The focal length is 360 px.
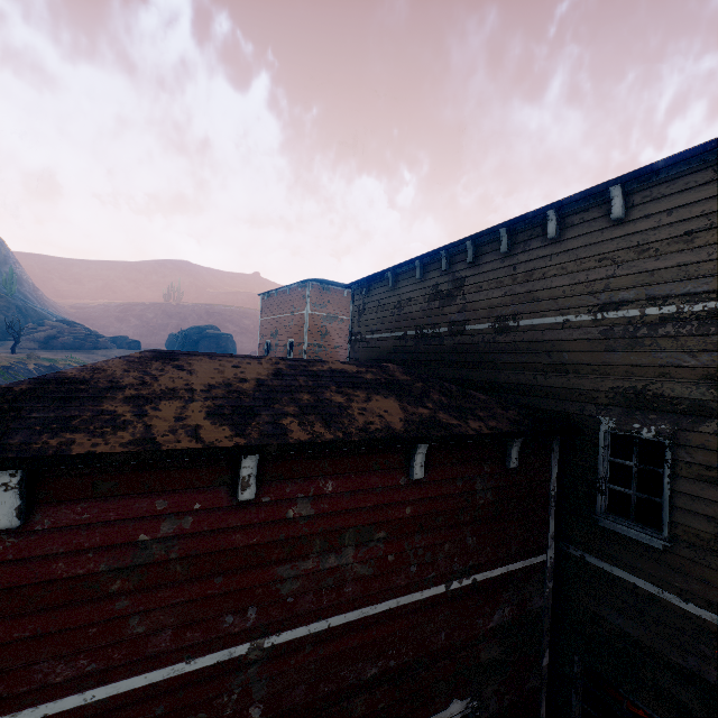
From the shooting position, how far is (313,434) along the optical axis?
383cm

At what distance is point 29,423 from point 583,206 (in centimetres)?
815

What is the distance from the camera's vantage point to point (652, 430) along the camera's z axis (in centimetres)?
522

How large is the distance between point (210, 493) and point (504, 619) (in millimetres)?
4907

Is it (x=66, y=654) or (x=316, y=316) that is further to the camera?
(x=316, y=316)

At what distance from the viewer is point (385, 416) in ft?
15.2

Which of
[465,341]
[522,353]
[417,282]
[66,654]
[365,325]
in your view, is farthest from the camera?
[365,325]

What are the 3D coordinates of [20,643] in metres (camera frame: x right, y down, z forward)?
(-2.69, 2.26, 2.86)

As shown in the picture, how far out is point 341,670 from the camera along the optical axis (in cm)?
419

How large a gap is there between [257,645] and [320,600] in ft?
2.42

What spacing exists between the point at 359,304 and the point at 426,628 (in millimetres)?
10627

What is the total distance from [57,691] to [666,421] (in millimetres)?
7421

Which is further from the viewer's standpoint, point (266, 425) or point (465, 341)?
point (465, 341)

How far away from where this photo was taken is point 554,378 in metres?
6.61

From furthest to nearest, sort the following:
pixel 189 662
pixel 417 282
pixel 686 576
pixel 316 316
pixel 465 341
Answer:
pixel 316 316, pixel 417 282, pixel 465 341, pixel 686 576, pixel 189 662

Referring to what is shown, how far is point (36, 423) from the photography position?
3018 mm

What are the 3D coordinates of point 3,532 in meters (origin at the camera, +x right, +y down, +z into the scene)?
(-2.76, 1.35, 2.79)

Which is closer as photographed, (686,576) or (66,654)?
(66,654)

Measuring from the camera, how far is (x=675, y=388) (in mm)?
5023

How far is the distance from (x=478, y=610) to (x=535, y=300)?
5436mm

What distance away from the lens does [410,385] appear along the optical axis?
19.6ft

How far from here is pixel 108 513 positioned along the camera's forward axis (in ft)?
10.2

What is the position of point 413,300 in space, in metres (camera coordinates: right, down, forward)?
(1.62, -1.75, 10.66)
